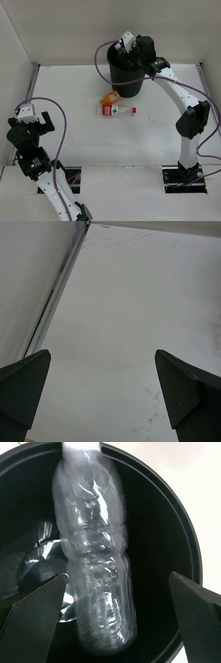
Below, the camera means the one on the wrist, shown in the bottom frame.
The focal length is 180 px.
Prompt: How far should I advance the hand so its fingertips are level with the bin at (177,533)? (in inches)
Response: 3.5 in

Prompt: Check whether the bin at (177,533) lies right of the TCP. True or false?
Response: True

